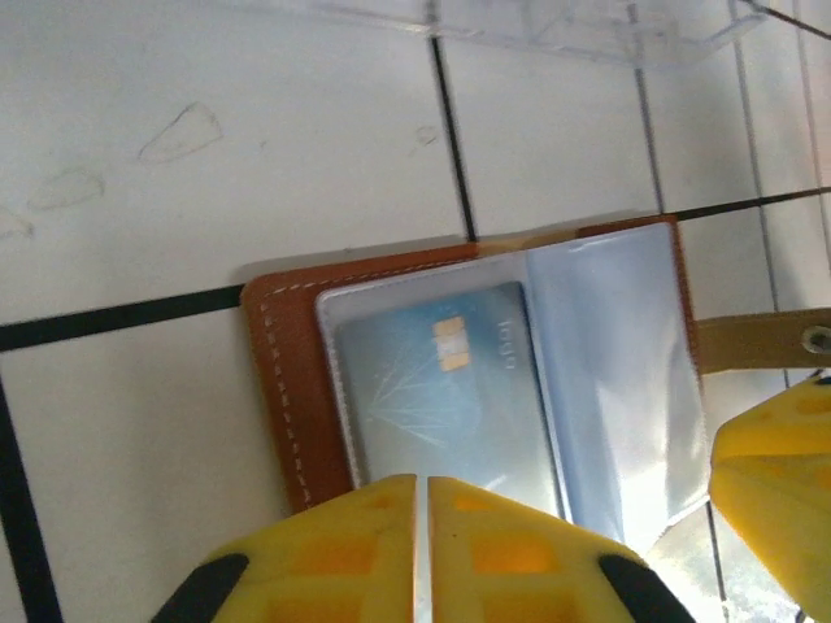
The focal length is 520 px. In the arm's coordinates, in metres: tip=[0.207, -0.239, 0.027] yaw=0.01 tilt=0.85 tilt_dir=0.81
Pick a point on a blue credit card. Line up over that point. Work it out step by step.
Blue credit card: at (435, 391)
Spot straight below the gripper: (367, 484)
Gap right in the picture ≈ 0.011 m
Gap up in the picture ≈ 0.020 m
Picture right, in the arm's axes = (cos(yaw), sin(yaw)) = (cos(0.01), sin(0.01)) = (1.000, 0.010)
Picture up, in the arm's axes = (-sin(yaw), cos(yaw)) = (-0.010, 1.000)
Move = gap right * picture right + gap up * picture up = 0.011 * (1.000, 0.010) + 0.020 * (-0.010, 1.000) = (0.011, 0.020) m
Goal = tip + move = (0.207, -0.239) + (0.011, 0.020) = (0.218, -0.219) m
Distance to move = sqrt(0.011^2 + 0.020^2) = 0.023 m
Lined up already (within 0.02 m)? 0.023 >= 0.02, so no
